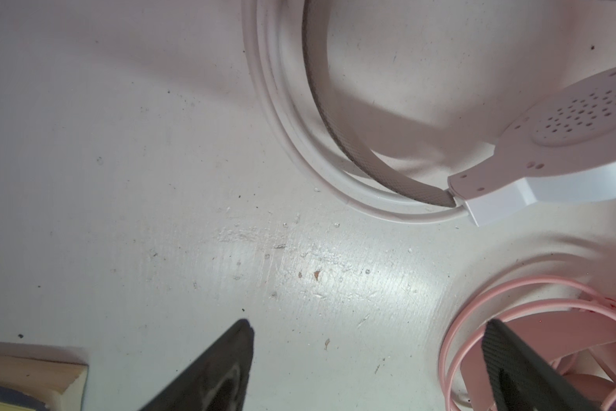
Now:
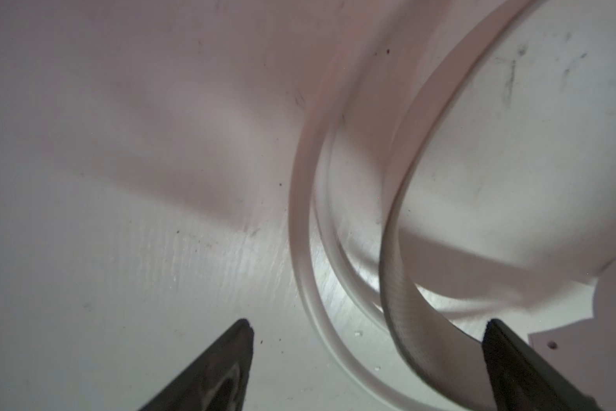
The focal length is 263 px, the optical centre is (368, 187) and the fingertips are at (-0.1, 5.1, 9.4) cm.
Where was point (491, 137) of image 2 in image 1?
[397, 14]
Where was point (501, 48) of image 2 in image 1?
out of view
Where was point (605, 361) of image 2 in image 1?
[493, 170]
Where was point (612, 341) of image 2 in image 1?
[499, 159]
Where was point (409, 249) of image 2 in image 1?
[348, 108]
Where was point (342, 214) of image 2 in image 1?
[293, 77]
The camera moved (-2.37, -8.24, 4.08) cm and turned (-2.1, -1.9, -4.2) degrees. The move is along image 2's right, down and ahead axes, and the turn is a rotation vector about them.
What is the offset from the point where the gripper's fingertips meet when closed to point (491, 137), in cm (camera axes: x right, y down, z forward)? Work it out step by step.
In image 1: (397, 14)
Lens distortion: small, but non-square pixels can throw off triangulation
Depth by eye ≈ 11.5 cm
Right of the camera ≈ 5.4 cm
Down from the camera ≈ -2.0 cm
Offset = (right, down, depth) − fingertips = (5.4, -2.0, 11.5) − (-0.1, 5.1, 9.4) = (5.5, -7.1, 2.1) cm
Would the fingertips close on that exact spot? no
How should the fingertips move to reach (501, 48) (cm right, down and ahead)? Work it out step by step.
In image 1: out of view, so can't triangulate
Depth by eye ≈ 10.3 cm
Right of the camera ≈ 5.2 cm
Down from the camera ≈ -5.1 cm
Offset = (right, down, depth) − fingertips = (5.2, -5.1, 10.3) − (-0.1, 5.1, 9.4) = (5.3, -10.2, 0.9) cm
Would the fingertips close on that exact spot? no
